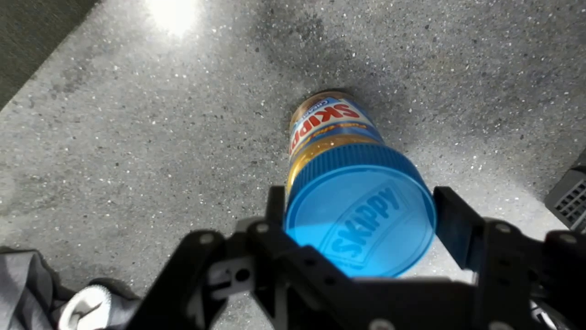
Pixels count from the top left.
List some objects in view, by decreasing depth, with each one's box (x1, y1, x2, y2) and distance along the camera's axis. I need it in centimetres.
1. gray fabric item: [59, 284, 140, 330]; 38.5 cm
2. gray fabric item: [0, 251, 140, 330]; 37.3 cm

